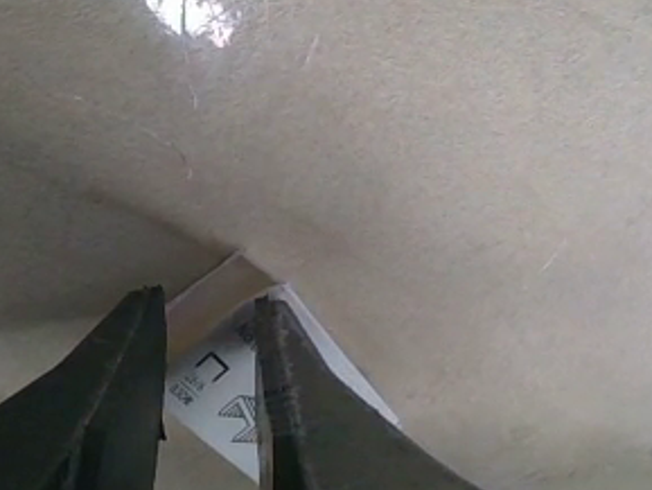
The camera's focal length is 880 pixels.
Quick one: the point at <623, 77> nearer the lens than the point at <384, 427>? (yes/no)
No.
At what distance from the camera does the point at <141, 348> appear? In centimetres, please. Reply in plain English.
It's 11.5 centimeters away.
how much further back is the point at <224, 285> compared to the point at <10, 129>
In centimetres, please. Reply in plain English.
Around 3.6 centimeters deeper.
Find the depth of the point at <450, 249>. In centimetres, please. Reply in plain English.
Looks like 18.4 centimeters.
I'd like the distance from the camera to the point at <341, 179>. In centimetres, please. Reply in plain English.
I'd estimate 15.7 centimeters.
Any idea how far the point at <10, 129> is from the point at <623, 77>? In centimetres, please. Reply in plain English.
Straight line: 11.6 centimeters.
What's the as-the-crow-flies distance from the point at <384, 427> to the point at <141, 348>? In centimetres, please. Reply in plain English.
It's about 3.9 centimeters.
